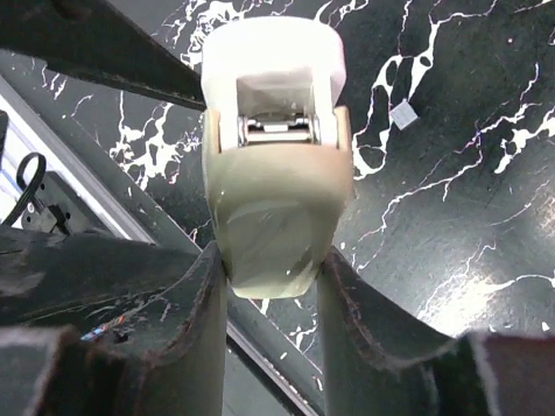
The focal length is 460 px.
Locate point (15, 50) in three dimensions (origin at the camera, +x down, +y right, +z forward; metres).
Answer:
(-0.028, -0.047, 0.081)

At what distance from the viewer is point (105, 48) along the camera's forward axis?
9.8cm

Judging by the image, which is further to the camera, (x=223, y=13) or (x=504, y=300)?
(x=223, y=13)

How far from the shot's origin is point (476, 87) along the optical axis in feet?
0.802

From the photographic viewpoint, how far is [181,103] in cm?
12.4

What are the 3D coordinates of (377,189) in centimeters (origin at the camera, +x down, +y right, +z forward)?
(-1.1, 6.1, 27.9)

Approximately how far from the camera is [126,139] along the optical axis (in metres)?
0.370

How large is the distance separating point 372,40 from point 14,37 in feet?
0.737

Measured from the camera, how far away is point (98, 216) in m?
0.391

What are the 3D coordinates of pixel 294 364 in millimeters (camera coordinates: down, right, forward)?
(115, 12, 337)

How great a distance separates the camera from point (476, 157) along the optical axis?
25.0 cm

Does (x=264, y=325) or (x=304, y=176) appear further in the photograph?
(x=264, y=325)

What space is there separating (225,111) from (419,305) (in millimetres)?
228

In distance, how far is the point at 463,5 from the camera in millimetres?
241

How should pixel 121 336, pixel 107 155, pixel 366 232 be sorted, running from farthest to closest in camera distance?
pixel 107 155 > pixel 366 232 > pixel 121 336

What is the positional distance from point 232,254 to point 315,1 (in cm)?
22.1

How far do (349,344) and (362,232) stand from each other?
0.727 feet

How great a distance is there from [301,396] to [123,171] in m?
0.227

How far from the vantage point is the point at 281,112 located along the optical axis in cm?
9.2

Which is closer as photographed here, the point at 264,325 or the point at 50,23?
the point at 50,23

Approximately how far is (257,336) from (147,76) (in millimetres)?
271

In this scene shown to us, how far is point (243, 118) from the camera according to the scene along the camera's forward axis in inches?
3.38

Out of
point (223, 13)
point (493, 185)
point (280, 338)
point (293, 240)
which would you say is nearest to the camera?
point (293, 240)
